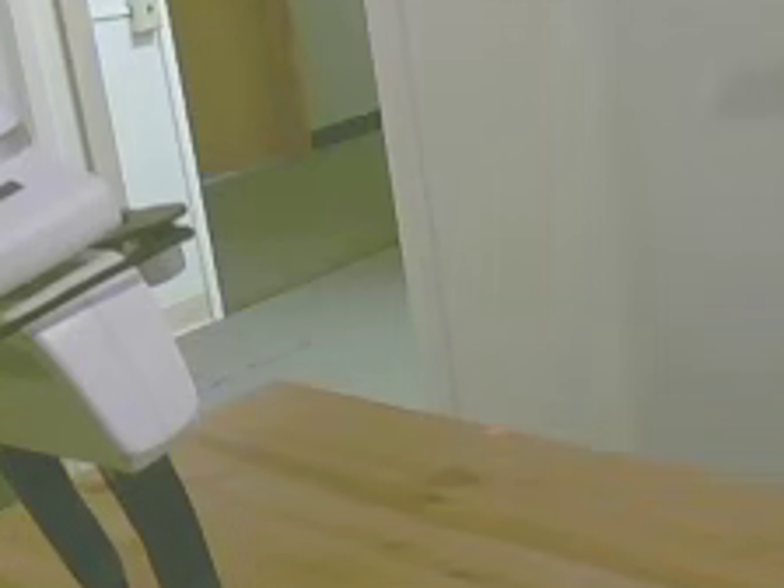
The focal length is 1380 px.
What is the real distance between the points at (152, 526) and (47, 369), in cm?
8.3
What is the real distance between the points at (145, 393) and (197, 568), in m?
0.107
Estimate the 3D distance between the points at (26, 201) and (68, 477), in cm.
18.0
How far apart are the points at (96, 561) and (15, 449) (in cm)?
6.8
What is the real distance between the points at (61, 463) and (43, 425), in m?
0.091
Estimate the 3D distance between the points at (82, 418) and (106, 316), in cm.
4.5
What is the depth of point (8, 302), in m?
0.496
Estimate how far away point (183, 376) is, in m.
0.521
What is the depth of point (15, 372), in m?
0.545
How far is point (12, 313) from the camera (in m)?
0.496
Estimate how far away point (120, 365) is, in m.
0.505
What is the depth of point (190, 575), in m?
0.577
